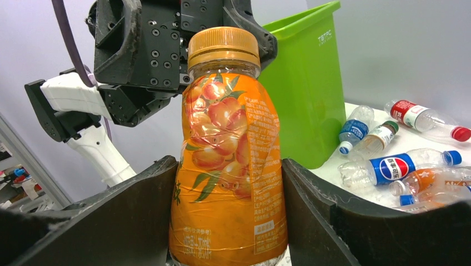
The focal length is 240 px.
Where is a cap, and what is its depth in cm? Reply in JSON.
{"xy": [220, 42], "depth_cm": 11.6}
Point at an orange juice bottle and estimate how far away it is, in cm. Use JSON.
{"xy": [228, 221], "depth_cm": 9.6}
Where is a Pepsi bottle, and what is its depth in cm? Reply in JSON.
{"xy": [383, 170], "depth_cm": 50.2}
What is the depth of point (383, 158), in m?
0.519
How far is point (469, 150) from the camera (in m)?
0.526
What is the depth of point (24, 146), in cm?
68.4
